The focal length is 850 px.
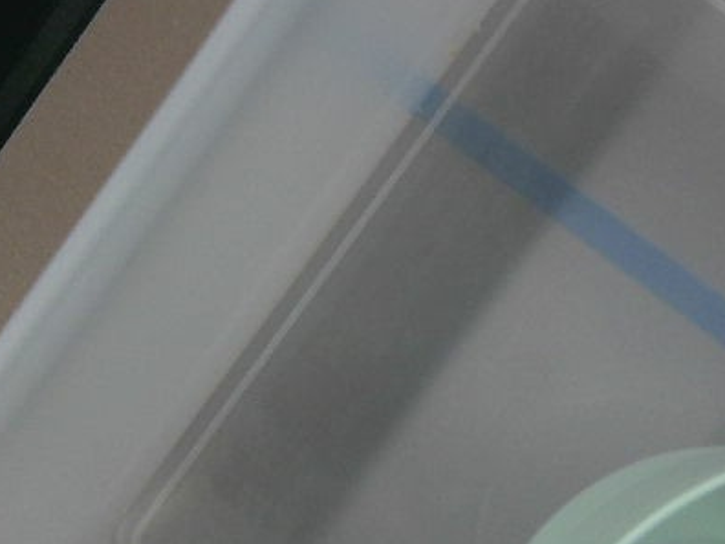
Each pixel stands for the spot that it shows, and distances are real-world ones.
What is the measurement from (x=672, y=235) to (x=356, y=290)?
3.26 inches

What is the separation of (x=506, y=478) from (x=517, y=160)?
3.26 inches

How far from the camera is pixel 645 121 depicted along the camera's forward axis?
0.705 feet

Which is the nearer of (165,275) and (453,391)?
(165,275)

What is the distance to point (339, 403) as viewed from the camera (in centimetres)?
22.5

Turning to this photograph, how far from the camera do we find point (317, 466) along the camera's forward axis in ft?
0.740

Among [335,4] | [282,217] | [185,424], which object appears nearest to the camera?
[335,4]

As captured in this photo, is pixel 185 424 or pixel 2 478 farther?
pixel 185 424

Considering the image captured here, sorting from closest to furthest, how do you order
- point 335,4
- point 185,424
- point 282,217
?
point 335,4 → point 282,217 → point 185,424

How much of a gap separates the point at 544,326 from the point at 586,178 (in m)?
0.040

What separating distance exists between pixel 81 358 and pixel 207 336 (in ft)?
0.187

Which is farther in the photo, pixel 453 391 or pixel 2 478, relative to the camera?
pixel 453 391

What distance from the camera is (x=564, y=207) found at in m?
0.218

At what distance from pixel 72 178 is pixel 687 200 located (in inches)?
6.46

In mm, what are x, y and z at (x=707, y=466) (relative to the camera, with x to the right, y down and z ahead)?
(71, 40, 169)

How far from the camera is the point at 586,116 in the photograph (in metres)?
0.217

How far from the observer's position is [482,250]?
0.724 ft

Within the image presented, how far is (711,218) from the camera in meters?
0.211

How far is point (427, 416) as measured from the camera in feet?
0.726

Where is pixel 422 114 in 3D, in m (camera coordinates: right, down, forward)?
(0.016, -0.041, 0.224)

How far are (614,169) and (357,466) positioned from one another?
4.02 inches

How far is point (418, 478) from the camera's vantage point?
221 mm

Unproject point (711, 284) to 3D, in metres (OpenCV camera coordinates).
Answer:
(0.088, 0.003, 0.211)
